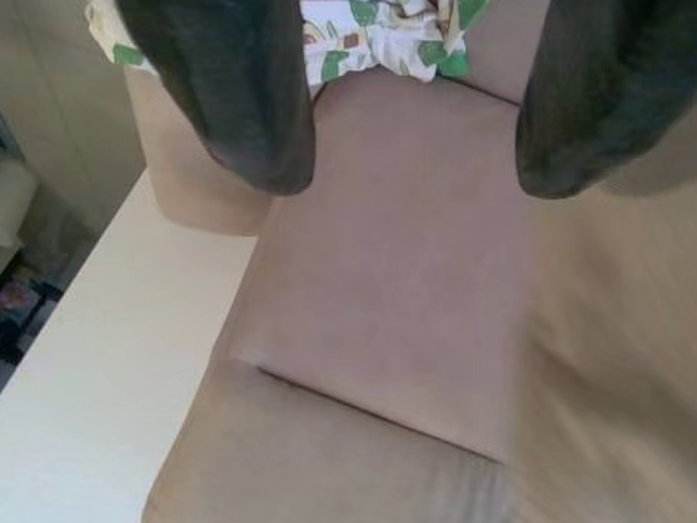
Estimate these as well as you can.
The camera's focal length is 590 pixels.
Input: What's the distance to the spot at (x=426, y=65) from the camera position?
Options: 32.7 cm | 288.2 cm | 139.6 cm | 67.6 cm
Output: 67.6 cm
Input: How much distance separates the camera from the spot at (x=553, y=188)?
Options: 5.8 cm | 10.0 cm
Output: 10.0 cm
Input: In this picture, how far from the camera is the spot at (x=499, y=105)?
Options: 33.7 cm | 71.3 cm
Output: 71.3 cm
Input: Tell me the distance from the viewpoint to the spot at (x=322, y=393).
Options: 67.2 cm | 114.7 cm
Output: 67.2 cm
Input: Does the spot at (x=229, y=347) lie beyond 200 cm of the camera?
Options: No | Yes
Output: No
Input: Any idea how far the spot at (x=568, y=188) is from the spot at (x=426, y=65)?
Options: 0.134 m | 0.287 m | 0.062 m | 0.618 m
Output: 0.618 m
